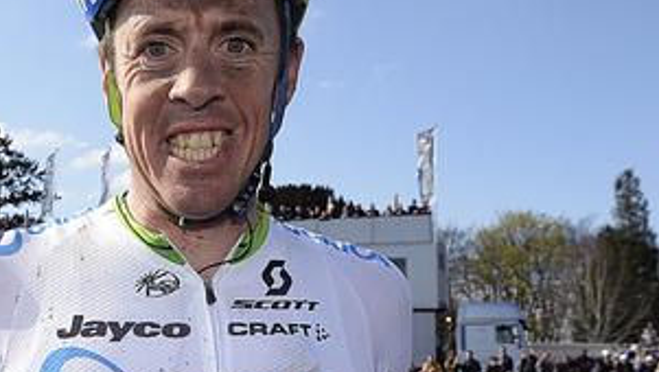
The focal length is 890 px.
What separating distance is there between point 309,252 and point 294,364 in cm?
43

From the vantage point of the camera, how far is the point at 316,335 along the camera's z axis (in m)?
2.33

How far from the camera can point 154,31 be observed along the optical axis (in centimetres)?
230

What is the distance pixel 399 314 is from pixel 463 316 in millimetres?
38350

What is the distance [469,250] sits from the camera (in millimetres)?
75683

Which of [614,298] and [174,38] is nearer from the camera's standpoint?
[174,38]

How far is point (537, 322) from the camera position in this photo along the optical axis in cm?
7302

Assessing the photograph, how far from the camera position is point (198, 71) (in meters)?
2.23

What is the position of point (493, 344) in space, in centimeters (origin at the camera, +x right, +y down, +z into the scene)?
(712, 698, 3962)

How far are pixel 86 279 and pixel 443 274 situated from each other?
166 ft

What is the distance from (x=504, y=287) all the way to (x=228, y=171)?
73611 mm

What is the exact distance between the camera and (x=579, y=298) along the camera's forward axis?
7186 centimetres

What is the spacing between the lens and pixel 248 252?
2455 millimetres

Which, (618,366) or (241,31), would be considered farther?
(618,366)

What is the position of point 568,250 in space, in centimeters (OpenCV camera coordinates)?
(1873, 523, 7323)

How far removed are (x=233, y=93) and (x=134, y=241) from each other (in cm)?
48

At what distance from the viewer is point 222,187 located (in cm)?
228

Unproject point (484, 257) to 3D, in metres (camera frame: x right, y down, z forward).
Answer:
(12.58, 5.90, 74.65)

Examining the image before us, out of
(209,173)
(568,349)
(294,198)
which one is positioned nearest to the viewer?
(209,173)

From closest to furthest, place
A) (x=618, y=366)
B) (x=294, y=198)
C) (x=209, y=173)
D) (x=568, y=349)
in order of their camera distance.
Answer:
1. (x=209, y=173)
2. (x=618, y=366)
3. (x=568, y=349)
4. (x=294, y=198)

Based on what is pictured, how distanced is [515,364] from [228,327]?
3807 centimetres

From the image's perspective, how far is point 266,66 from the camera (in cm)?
238

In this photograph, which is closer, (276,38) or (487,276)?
(276,38)
